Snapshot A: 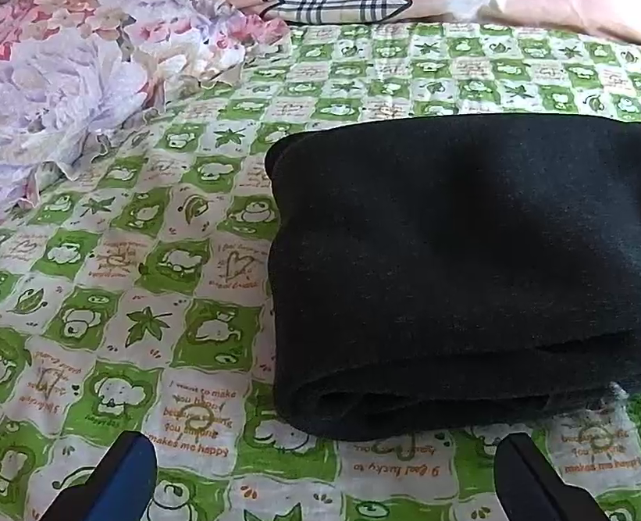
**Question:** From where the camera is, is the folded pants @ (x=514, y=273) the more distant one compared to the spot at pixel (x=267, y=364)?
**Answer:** No.

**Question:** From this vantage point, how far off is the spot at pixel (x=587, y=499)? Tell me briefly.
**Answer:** 2.9 inches.

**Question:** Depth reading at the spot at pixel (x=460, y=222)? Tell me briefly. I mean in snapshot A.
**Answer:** 7.5 inches, roughly.

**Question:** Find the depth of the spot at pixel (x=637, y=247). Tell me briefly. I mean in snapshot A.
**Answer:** The spot at pixel (x=637, y=247) sits about 6.9 inches away.

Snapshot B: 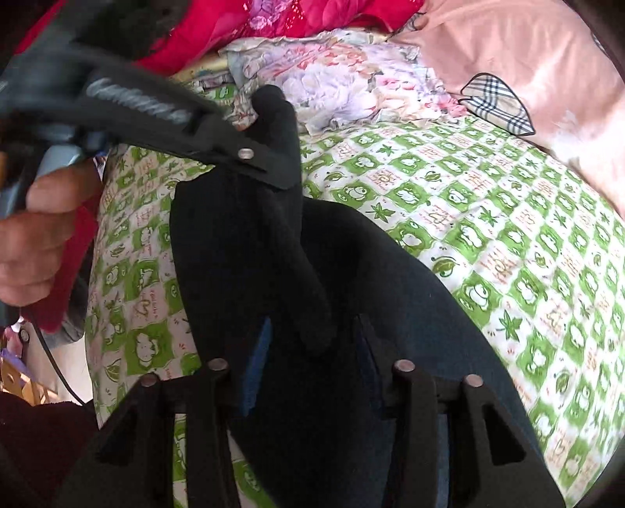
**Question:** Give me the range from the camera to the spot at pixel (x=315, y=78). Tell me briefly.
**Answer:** Somewhere near 12.7 inches.

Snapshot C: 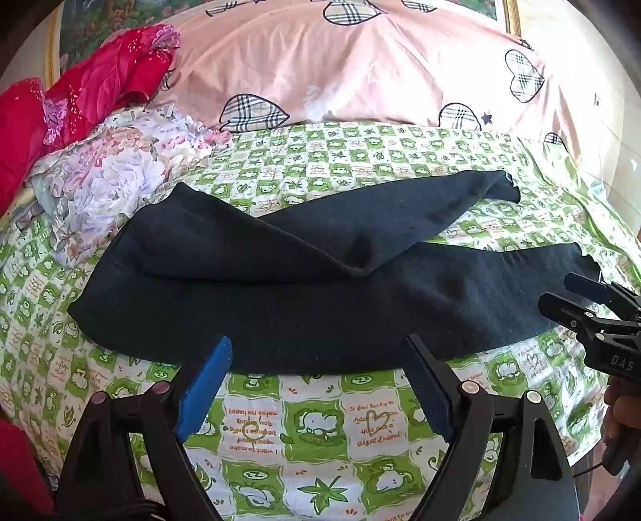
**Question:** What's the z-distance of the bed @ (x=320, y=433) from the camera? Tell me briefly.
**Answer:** Around 5.4 inches.

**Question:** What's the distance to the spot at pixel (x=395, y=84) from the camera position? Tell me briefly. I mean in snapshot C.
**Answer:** About 18.2 inches from the camera.

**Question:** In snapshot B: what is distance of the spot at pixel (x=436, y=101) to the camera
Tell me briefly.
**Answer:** Approximately 13.9 inches.

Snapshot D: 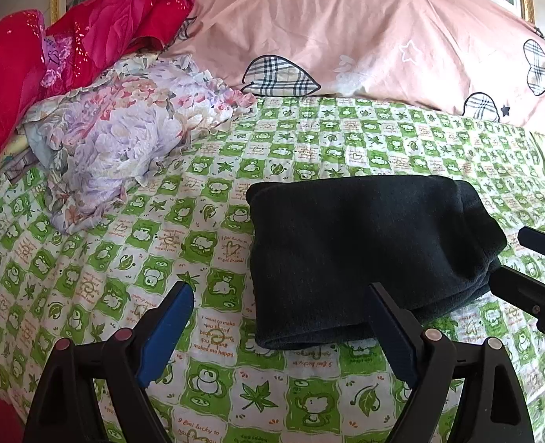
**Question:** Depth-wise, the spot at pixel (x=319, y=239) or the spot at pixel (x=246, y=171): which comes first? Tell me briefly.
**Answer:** The spot at pixel (x=319, y=239) is nearer.

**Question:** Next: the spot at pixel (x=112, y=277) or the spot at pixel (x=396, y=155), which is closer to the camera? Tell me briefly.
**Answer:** Closer: the spot at pixel (x=112, y=277)

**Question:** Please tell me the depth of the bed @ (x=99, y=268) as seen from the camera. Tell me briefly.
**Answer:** 9.2 inches.

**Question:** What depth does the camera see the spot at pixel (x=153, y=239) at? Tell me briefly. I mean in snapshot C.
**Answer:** About 9.1 inches.

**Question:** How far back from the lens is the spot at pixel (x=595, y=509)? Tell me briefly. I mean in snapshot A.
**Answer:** Close to 2.8 inches.

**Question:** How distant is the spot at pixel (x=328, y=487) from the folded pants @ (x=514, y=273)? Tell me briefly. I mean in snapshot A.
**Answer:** That's roughly 4.1 inches.

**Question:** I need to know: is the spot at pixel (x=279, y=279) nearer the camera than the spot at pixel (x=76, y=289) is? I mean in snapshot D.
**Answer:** Yes.

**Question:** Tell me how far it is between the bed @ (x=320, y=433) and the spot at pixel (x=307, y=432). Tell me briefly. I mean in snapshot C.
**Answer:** That's roughly 0.3 inches.

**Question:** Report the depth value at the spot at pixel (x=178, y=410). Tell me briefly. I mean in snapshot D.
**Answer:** 5.3 inches from the camera.

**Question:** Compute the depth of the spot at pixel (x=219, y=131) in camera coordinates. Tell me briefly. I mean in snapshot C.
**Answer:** 21.2 inches or so.

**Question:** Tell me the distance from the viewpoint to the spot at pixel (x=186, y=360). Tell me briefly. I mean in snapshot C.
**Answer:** Somewhere near 7.0 inches.

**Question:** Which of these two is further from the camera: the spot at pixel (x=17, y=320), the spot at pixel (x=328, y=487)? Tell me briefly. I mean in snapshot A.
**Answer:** It would be the spot at pixel (x=17, y=320).

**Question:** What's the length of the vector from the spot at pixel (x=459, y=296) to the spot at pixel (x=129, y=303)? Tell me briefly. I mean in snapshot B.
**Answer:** roughly 11.0 inches

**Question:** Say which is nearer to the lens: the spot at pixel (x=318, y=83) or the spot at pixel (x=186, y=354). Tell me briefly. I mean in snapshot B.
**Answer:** The spot at pixel (x=186, y=354) is nearer.

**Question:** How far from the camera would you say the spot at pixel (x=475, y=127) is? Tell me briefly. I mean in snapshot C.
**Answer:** 20.7 inches or so.

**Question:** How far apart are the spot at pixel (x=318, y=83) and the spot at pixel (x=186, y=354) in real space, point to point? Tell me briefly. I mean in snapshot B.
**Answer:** approx 16.3 inches

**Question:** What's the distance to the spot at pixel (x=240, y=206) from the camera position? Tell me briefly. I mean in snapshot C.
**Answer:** It's 14.0 inches away.

